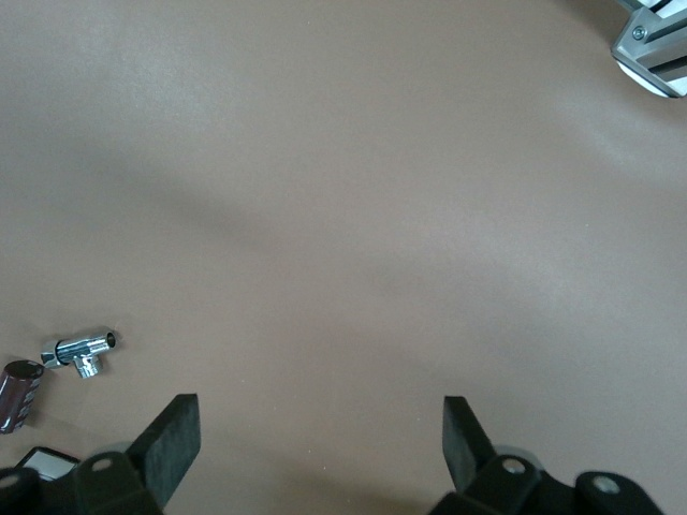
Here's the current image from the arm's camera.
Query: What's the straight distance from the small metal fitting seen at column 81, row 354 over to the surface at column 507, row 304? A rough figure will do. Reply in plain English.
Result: Somewhere around 16 inches.
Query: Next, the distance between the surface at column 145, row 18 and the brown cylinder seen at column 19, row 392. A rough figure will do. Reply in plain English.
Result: Close to 14 inches.
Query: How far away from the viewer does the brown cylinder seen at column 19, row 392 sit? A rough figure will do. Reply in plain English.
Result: About 15 inches.
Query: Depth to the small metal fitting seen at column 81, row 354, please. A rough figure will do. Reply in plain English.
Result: Around 15 inches.
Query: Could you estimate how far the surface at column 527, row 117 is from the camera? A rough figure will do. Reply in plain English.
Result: I'd say 15 inches.
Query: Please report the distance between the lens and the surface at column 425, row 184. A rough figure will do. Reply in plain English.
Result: The depth is 15 inches.
